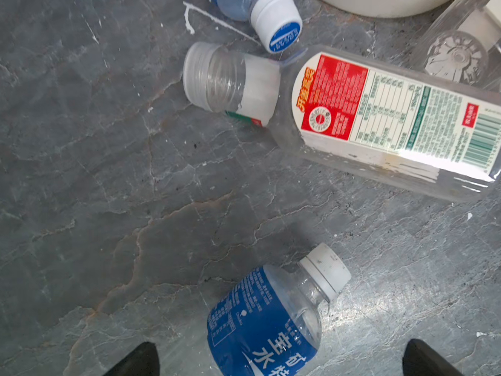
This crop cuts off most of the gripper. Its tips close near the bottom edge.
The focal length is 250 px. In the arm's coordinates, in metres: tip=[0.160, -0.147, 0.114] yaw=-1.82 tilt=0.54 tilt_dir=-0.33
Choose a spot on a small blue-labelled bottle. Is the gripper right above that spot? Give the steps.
Small blue-labelled bottle: pixel (265, 330)
Where the gripper would land: (276, 318)
Offset right in the image ≈ -0.006 m
Offset up in the image ≈ -0.007 m
Image right, in the arm's axes = (cos(yaw), sin(yaw)) = (cos(-1.82), sin(-1.82)) = (-0.247, -0.969)
Image up, in the arm's axes = (-sin(yaw), cos(yaw)) = (0.969, -0.247)
Move = offset right * image right + offset up * image up = -0.006 * (-0.247, -0.969) + (-0.007) * (0.969, -0.247) = (-0.005, 0.008) m
Target = tip + move = (0.160, -0.147) + (-0.005, 0.008) = (0.155, -0.139) m
Distance to move = sqrt((-0.005)^2 + 0.008^2) = 0.009 m
Lined up (within 0.02 m)? 0.009 < 0.02, so yes
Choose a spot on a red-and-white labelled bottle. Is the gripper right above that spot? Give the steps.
Red-and-white labelled bottle: pixel (390, 118)
Where the gripper would land: (276, 318)
Offset right in the image ≈ 0.066 m
Offset up in the image ≈ 0.103 m
Image right, in the arm's axes = (cos(yaw), sin(yaw)) = (cos(-1.82), sin(-1.82)) = (-0.247, -0.969)
Image up, in the arm's axes = (-sin(yaw), cos(yaw)) = (0.969, -0.247)
Move = offset right * image right + offset up * image up = 0.066 * (-0.247, -0.969) + 0.103 * (0.969, -0.247) = (0.084, -0.089) m
Target = tip + move = (0.160, -0.147) + (0.084, -0.089) = (0.244, -0.236) m
Distance to move = sqrt(0.084^2 + (-0.089)^2) = 0.122 m
Lined up (within 0.02 m)? 0.122 >= 0.02, so no
